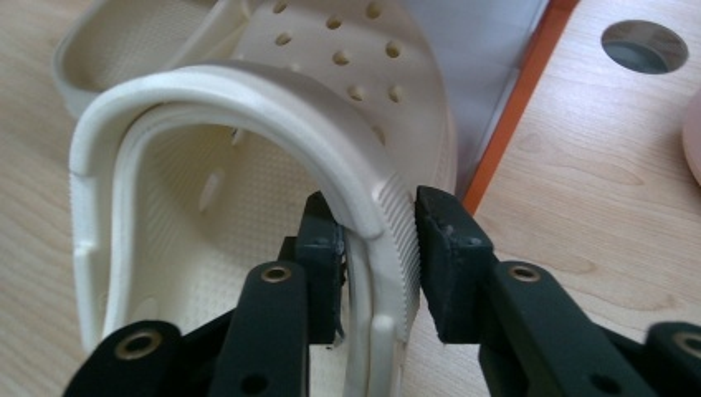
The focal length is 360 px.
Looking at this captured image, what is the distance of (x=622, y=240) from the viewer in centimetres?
17.4

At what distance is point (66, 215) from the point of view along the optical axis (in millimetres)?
202

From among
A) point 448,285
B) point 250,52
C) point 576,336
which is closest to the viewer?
point 576,336

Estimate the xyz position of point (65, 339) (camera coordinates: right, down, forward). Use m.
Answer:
(-0.136, 0.068, 0.171)

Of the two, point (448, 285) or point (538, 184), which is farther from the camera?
point (538, 184)

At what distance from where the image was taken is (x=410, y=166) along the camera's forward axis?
0.126 m

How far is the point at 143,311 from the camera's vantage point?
0.392 ft

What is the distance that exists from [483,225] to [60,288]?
0.717ft

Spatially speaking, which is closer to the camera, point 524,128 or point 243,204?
point 243,204

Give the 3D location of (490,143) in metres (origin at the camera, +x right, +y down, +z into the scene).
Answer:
(0.060, -0.023, 0.152)

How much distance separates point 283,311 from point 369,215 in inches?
1.04

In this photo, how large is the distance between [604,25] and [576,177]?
0.422 feet

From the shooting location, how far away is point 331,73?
0.134m

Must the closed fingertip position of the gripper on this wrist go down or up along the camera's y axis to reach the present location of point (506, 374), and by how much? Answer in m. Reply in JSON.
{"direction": "down", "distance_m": 0.026}

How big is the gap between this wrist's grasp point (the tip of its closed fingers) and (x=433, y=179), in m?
0.032

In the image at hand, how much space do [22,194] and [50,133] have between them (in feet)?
0.147

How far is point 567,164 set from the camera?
196 mm

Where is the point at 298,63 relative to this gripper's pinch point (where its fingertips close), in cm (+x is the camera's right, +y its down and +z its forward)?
(-2.8, -5.8, 2.5)

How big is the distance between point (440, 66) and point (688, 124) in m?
0.130

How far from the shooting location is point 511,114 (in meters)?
0.144

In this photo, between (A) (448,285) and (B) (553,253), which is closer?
(A) (448,285)

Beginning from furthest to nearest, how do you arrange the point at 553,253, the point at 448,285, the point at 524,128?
1. the point at 524,128
2. the point at 553,253
3. the point at 448,285

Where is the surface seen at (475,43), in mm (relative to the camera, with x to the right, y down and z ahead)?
(80, -99, 229)

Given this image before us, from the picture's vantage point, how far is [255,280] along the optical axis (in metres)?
0.068

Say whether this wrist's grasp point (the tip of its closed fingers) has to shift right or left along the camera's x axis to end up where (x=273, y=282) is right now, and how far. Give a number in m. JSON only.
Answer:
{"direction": "left", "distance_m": 0.023}

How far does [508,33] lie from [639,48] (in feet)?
0.297

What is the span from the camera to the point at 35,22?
0.932 feet
